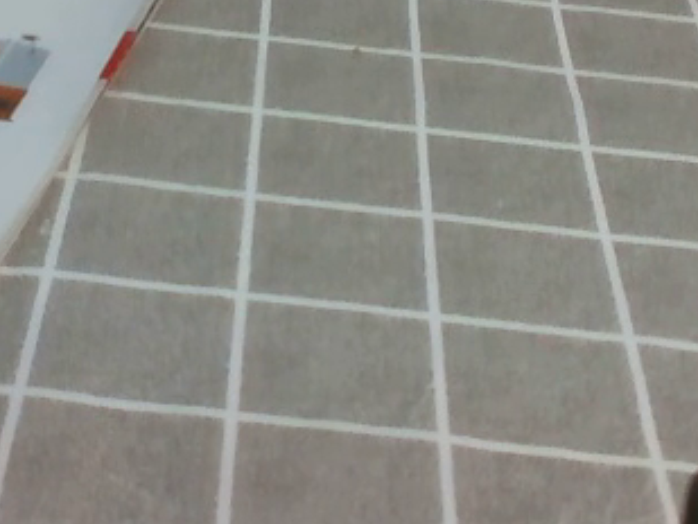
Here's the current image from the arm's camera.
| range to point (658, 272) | 38 cm. |
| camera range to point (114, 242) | 35 cm. |
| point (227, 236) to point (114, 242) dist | 3 cm. |
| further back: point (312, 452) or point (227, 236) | Point (227, 236). |
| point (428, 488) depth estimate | 31 cm. |
